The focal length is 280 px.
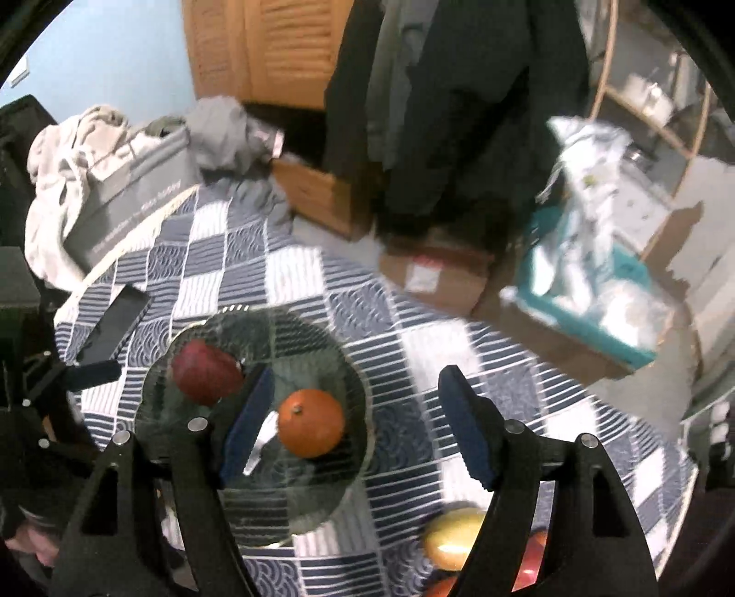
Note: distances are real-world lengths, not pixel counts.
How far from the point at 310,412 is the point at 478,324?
211 mm

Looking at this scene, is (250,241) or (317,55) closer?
(250,241)

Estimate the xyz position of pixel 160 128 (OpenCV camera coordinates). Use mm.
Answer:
(-464, -400, 465)

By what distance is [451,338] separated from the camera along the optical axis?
0.297 metres

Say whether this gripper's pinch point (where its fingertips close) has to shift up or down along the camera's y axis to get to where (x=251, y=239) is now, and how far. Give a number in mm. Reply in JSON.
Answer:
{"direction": "up", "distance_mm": 121}

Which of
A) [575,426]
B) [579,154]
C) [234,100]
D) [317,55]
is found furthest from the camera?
[234,100]

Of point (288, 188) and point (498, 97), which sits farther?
point (288, 188)

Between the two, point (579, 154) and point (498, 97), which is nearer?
point (579, 154)

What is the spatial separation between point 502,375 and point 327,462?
20.7cm

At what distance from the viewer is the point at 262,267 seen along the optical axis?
368mm

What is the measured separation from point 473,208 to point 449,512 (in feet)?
1.792

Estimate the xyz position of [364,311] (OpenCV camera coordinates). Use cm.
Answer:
(1.0, 1.7, 32.8)

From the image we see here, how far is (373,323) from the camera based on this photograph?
318mm

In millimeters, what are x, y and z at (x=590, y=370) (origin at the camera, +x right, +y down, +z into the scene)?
(473, 148, 410)

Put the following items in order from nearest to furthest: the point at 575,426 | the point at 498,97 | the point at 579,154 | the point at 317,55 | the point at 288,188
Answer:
the point at 575,426
the point at 579,154
the point at 498,97
the point at 317,55
the point at 288,188

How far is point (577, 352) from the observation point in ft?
1.311

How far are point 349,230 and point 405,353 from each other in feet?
2.047

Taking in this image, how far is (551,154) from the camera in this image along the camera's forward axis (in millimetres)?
342

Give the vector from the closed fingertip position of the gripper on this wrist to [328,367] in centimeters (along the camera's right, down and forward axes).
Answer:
(-3.0, 4.0, 17.3)

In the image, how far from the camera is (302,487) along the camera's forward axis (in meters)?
0.224

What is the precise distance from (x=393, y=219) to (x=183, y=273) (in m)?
0.583

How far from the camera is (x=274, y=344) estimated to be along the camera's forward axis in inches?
12.77

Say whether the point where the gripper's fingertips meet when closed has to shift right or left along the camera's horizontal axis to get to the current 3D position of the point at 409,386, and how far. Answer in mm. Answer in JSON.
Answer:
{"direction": "right", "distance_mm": 55}

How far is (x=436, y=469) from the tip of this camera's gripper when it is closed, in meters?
0.171

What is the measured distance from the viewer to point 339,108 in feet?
1.591

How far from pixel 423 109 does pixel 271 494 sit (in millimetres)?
539

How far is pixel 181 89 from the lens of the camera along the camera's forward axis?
28.27 inches
